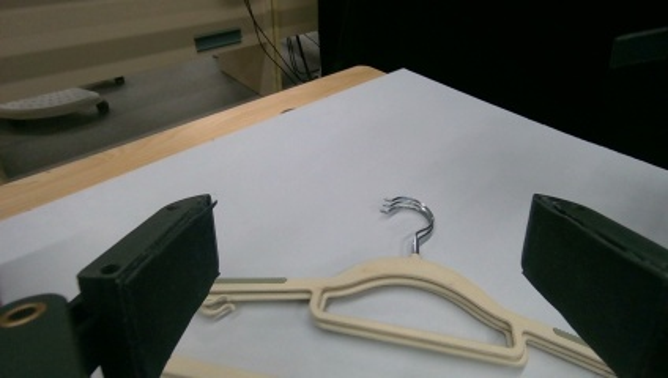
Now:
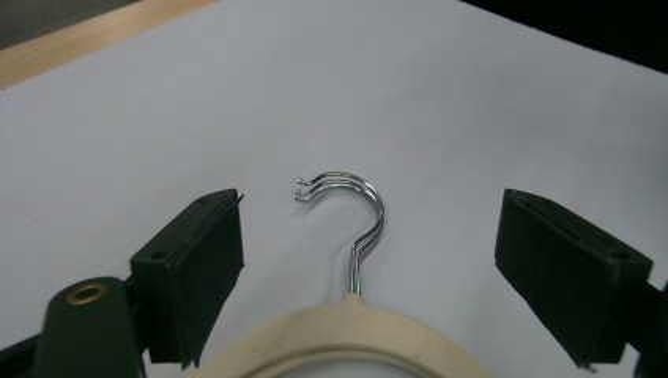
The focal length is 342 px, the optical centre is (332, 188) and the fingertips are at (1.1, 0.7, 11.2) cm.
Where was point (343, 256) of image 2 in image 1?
[409, 241]
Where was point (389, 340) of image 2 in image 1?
[436, 276]
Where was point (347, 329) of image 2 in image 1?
[412, 268]
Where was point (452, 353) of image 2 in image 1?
[472, 286]
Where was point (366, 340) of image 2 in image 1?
[422, 274]
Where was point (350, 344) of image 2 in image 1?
[413, 274]
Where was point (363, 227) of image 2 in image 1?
[420, 228]
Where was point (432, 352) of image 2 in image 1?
[460, 283]
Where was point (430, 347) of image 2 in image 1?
[459, 281]
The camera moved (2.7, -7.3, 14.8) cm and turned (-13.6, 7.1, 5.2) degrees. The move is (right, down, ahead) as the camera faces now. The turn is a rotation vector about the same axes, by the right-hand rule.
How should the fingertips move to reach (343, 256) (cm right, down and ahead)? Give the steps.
In image 1: (409, 241)
Lens distortion: small
Corrected for the turn = (409, 241) rotated by (13.6, -7.1, -5.2) degrees = (366, 154)
Disparity in y = 154 - 256 = -102 px
Pixels from centre = 154 - 188 = -34 px
Depth = (focal length · move down - pixels from centre · move ahead) / disparity = (342 · (-7.3) - (-34) · 14.8) / (-102) = (-2496.6 - (-503.2)) / (-102) = -1993.4 / (-102) = 19.5 cm
Right of the camera = (x - centre x) · depth / focal length = (343 - 332) · 19.5 / 342 = 0.6 cm
Down from the camera = (y - centre y) · depth / focal length = (256 - 188) · 19.5 / 342 = 3.9 cm
Offset = (right, down, depth) - fingertips = (0.6, 3.9, 19.5) - (1.1, 0.7, 11.2) = (-0.5, 3.2, 8.3) cm
Is that point where the fingertips would close? no
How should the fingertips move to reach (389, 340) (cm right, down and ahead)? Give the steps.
In image 1: (436, 276)
Lens distortion: small
Corrected for the turn = (436, 276) rotated by (13.6, -7.1, -5.2) degrees = (392, 184)
Disparity in y = 184 - 340 = -156 px
Pixels from centre = 184 - 188 = -4 px
Depth = (focal length · move down - pixels from centre · move ahead) / disparity = (342 · (-7.3) - (-4) · 14.8) / (-156) = (-2496.6 - (-59.2)) / (-156) = -2437.4 / (-156) = 15.6 cm
Right of the camera = (x - centre x) · depth / focal length = (389 - 332) · 15.6 / 342 = 2.6 cm
Down from the camera = (y - centre y) · depth / focal length = (340 - 188) · 15.6 / 342 = 6.9 cm
Offset = (right, down, depth) - fingertips = (2.6, 6.9, 15.6) - (1.1, 0.7, 11.2) = (1.5, 6.2, 4.4) cm
Is that point where the fingertips would close? no
